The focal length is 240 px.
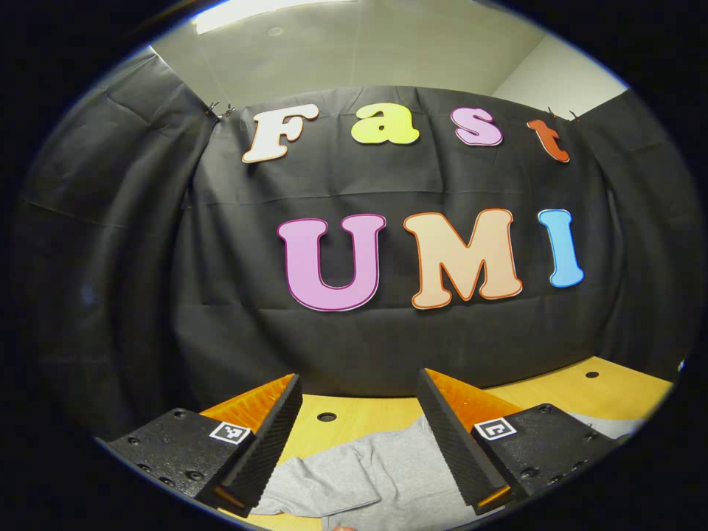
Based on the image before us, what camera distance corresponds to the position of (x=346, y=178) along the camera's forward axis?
2.157 ft

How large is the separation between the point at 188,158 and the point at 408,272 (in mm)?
884

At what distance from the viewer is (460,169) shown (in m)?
0.61

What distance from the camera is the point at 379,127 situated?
665 mm

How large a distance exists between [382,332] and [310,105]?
0.94m

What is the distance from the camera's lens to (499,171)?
0.60 meters

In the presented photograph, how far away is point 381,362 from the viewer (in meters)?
0.60

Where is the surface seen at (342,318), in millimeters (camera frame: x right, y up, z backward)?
(-31, -164, -622)

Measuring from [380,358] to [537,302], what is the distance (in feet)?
1.68

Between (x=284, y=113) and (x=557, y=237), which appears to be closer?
(x=557, y=237)

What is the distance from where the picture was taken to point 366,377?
1.993 feet

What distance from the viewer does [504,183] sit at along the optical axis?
0.60 metres

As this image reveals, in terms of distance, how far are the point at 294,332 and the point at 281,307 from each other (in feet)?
0.29

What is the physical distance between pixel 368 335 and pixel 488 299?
35.7 centimetres

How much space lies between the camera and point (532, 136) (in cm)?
57.8

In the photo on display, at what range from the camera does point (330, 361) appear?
619 mm

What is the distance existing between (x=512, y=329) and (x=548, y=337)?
14.5cm

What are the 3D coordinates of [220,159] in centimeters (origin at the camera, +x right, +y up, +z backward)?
(-49.7, 44.8, -69.5)

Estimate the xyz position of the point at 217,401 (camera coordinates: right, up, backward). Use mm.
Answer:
(-484, -543, -598)
